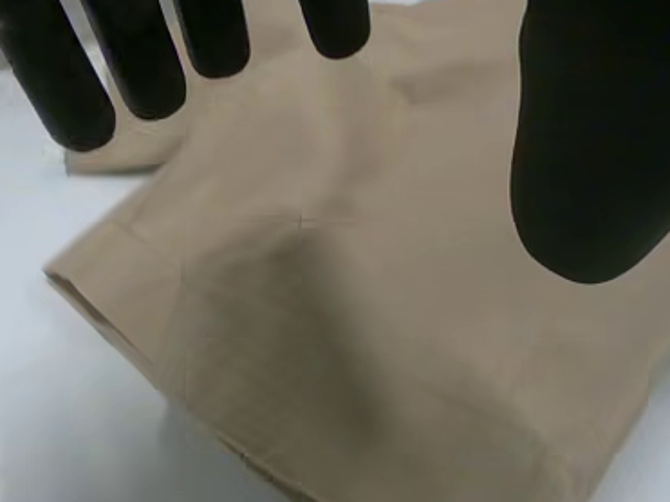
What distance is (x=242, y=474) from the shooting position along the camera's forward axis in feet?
0.714

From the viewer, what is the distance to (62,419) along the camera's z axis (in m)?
0.249

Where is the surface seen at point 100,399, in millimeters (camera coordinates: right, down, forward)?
(-84, 53, 254)

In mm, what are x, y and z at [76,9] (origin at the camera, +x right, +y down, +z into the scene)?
(-273, -255, 720)

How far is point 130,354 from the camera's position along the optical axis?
0.269 m

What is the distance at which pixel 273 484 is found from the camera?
0.698 ft

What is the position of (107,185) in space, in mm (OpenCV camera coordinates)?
(-134, -39, 410)

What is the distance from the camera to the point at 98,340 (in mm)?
284

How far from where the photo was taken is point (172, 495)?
215 millimetres

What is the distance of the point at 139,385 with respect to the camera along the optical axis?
0.841 feet

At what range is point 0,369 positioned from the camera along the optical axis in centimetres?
27.8

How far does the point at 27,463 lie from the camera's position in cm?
23.4
